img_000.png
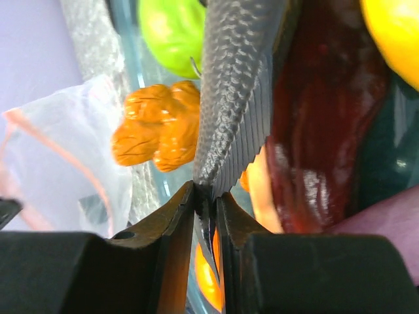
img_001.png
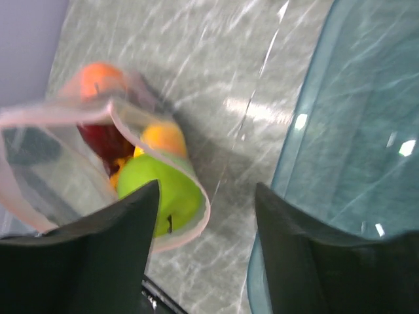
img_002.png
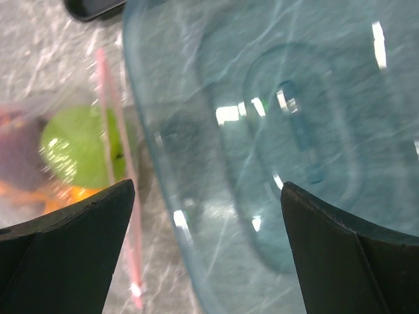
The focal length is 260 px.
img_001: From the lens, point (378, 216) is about 0.25 meters away.
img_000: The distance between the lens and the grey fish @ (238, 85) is 0.10 meters.
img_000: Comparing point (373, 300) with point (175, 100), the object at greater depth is point (175, 100).
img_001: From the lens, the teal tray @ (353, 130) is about 0.26 meters away.
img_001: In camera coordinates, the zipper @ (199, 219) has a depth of 0.23 meters.
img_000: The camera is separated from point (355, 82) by 0.12 meters.
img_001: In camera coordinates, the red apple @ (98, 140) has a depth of 0.30 meters.
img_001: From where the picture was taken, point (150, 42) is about 0.42 meters away.
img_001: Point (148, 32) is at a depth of 0.43 meters.
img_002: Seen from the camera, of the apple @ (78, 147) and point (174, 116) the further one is point (174, 116).
